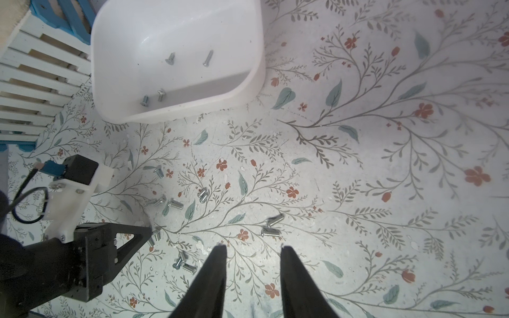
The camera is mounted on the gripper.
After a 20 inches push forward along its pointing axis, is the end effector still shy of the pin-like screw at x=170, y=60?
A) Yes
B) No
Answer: B
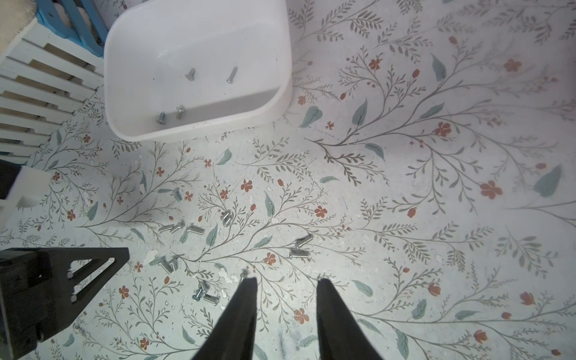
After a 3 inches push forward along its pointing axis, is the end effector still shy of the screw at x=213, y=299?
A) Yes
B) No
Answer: A
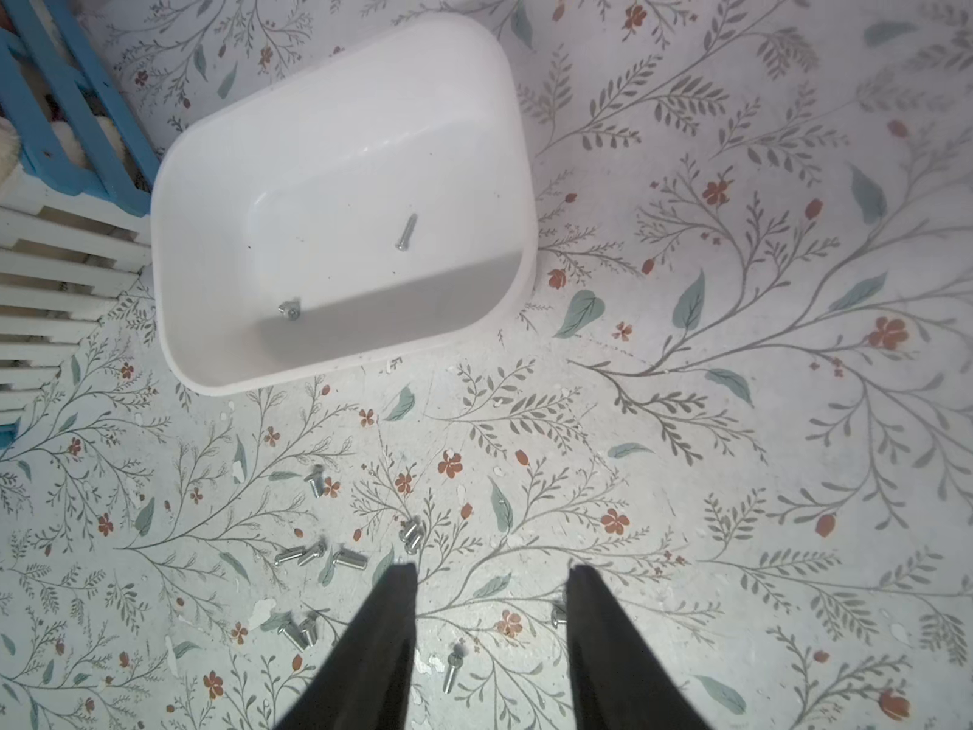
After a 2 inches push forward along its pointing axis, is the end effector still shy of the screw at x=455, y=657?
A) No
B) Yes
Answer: B
